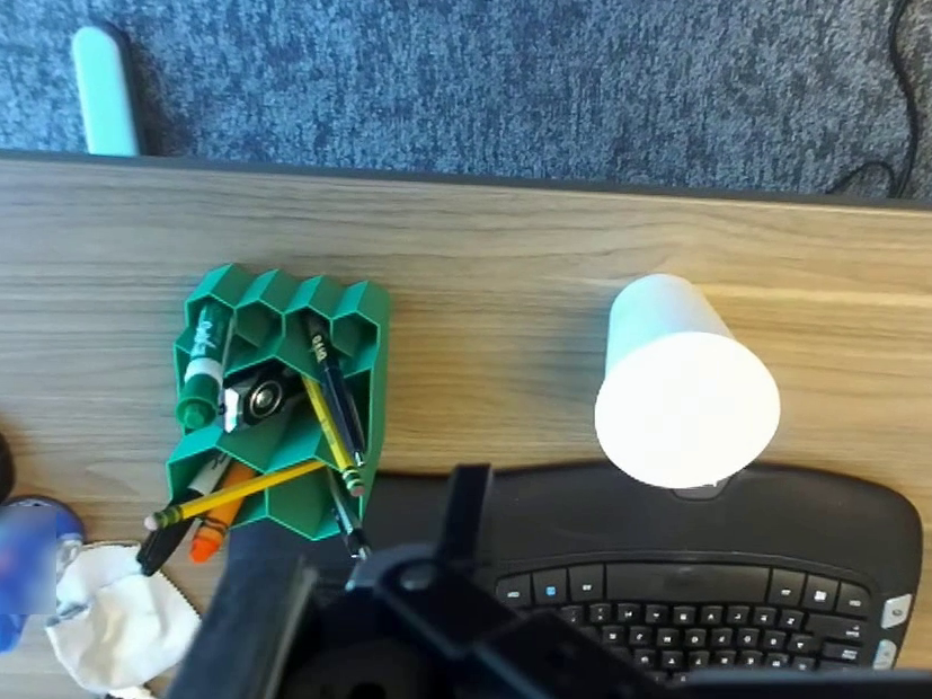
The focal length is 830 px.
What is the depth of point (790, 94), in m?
1.171
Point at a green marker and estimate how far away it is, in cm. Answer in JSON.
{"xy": [198, 398], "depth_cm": 37.9}
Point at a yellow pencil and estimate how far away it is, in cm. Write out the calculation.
Position in the image: (259, 483)
Endpoints: (144, 525), (320, 461)
Apparent span = sqrt((320 - 144)**2 + (525 - 461)**2) = 187 px
Actual span ~ 9.7 cm
Depth = focal length * actual span / apparent span = 830 * 9.7 / 187 = 43.1 cm
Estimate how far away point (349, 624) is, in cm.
11.4
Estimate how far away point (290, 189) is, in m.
0.448
